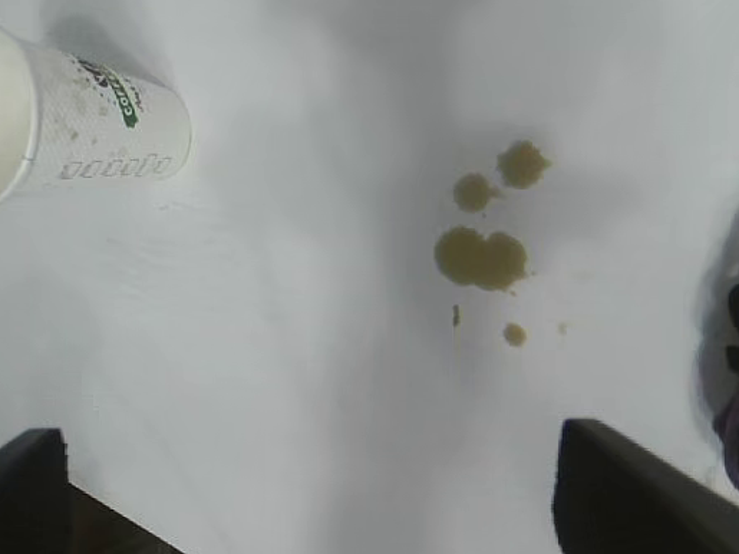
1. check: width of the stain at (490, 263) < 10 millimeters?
nope
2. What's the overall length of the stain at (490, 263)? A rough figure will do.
40 millimeters
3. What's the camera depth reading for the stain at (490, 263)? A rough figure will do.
327 millimeters
